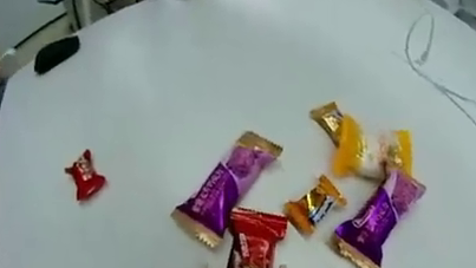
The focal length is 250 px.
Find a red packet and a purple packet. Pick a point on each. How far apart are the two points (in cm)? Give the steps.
Red packet: at (256, 230), depth ≈ 15.2 cm
Purple packet: at (201, 215), depth ≈ 15.9 cm
Offset in the image plane ≈ 3.7 cm
Depth offset = 15.9 - 15.2 = 0.7 cm
Straight-line distance = √(offset in the image plane² + depth offset²) = √(3.7² + 0.7²) = 3.8 cm
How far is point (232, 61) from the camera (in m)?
0.265
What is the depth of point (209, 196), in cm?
16.3
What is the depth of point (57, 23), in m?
2.248
